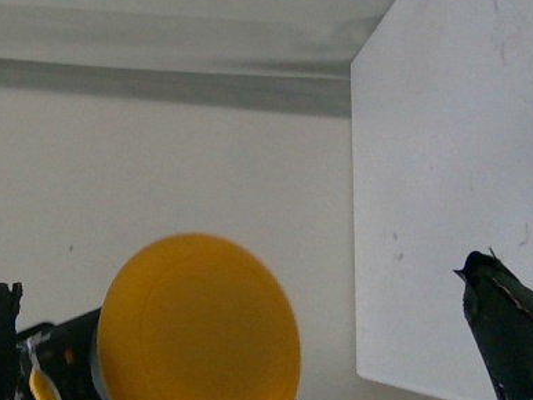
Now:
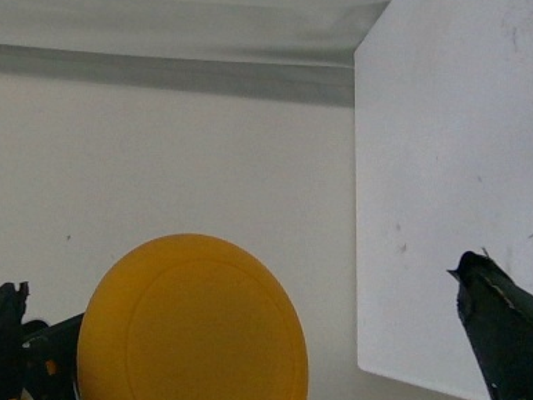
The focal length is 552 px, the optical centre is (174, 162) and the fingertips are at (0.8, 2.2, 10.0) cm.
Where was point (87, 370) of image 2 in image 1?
[107, 351]
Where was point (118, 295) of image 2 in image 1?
[132, 286]
